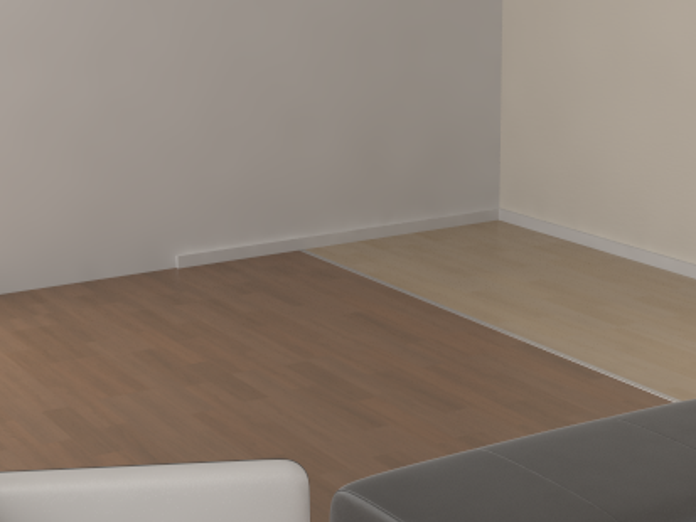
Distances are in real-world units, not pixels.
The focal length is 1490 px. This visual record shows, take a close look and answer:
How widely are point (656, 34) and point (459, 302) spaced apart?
1.55 meters

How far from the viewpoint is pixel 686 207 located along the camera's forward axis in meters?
6.81

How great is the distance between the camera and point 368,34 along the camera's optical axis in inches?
292

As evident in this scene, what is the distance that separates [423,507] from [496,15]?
472 centimetres

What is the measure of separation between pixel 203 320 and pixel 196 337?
0.79ft

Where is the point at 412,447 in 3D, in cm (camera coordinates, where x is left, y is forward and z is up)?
(-21, 480, -60)

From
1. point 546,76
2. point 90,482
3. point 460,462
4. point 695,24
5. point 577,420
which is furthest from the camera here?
point 546,76

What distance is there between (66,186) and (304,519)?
410 centimetres

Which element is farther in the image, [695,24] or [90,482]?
[695,24]

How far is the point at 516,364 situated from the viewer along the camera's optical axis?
5619 millimetres

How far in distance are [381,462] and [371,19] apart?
3.28 m

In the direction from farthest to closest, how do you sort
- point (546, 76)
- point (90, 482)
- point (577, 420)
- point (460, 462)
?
point (546, 76)
point (577, 420)
point (460, 462)
point (90, 482)

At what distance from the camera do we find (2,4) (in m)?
6.45

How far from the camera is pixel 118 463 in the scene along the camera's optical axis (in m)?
4.69

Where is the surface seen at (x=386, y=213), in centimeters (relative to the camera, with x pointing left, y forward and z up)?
(-20, 769, 24)

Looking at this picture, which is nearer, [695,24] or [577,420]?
[577,420]

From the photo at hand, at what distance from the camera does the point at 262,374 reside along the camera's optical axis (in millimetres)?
5541

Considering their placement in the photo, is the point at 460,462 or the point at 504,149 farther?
the point at 504,149

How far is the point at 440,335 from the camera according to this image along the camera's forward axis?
236 inches

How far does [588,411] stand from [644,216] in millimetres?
2166

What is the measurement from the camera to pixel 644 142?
6997 mm

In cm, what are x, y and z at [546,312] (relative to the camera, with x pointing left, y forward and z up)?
(-83, 630, -22)

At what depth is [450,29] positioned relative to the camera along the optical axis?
7.66 meters
